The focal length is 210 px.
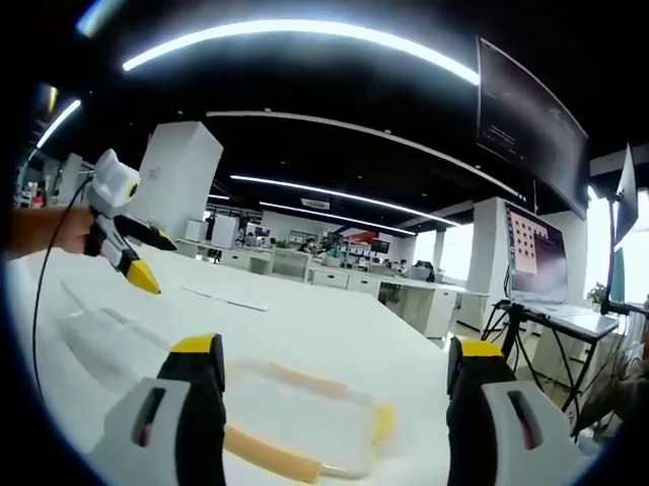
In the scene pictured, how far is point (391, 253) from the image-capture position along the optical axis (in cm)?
509.1

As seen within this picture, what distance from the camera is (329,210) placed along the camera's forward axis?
198.69 inches

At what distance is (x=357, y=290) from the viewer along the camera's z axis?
2546mm

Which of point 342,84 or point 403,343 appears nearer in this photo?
point 403,343

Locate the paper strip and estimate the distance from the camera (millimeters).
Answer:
(227, 299), 565 millimeters

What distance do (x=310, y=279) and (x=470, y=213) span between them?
14.243ft

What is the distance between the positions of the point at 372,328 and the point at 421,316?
2.644 meters

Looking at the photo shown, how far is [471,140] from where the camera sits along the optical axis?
2.253 metres

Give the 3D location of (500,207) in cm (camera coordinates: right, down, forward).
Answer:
(319.4, -79.4, 323.2)

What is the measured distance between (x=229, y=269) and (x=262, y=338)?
0.854m

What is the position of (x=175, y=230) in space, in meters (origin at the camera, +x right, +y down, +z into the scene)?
(-2.434, -0.263, 2.575)

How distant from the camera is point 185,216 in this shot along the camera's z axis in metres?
2.781

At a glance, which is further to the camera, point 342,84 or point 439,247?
point 439,247

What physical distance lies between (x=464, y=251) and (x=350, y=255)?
2.852m

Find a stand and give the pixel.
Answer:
(513, 326)

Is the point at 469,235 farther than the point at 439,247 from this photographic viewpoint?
No

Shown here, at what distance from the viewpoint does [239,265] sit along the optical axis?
2.424 metres

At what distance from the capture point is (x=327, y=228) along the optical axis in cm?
500.1

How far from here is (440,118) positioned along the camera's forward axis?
2087 millimetres
